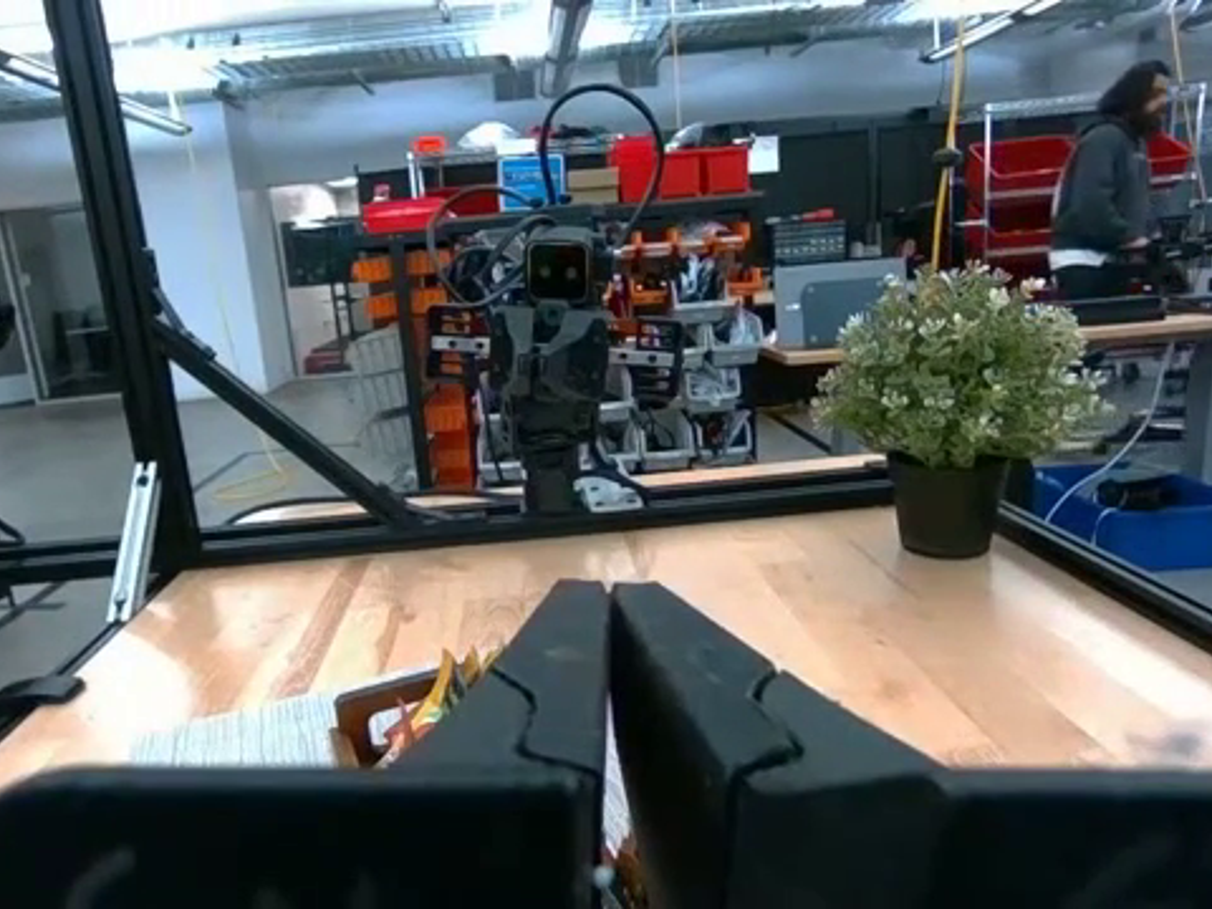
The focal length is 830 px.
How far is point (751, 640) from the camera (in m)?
0.539
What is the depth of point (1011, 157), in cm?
353.2
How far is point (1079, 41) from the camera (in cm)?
444.6
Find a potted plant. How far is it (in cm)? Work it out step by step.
Pixel: (960, 390)
Edge pixels: (852, 319), (1022, 458)
Size in the image = √((1022 - 852)² + (458 - 319)²) = 220 px
Physical size ≈ 15.4 cm
Depth = focal length · physical size / size in the image = 830 · 15.4 / 220 = 58.1 cm
